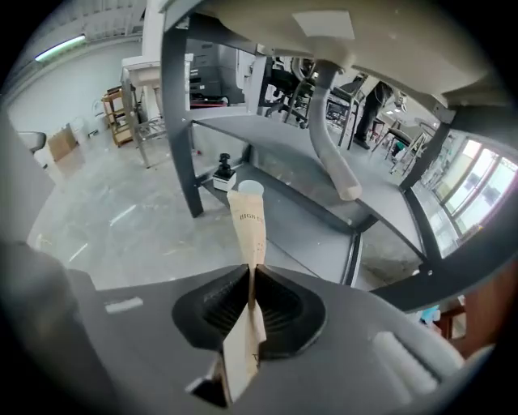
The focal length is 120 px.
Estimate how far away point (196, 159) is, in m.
0.918
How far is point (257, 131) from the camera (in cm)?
28.0
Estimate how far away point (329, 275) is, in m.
0.312
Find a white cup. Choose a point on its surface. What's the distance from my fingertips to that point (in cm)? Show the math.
Where the fingertips would meet: at (248, 261), depth ≈ 10.7 cm
White cup: at (247, 186), depth ≈ 38.4 cm
Ahead = object depth - fingertip depth = 38.4 - 10.7 = 27.7 cm
Right of the fingertips ≈ -2.1 cm
Down from the fingertips ≈ -10.8 cm
Straight-line distance = √(ahead² + right² + down²) = √(27.7² + (-2.1)² + (-10.8)²) = 29.8 cm
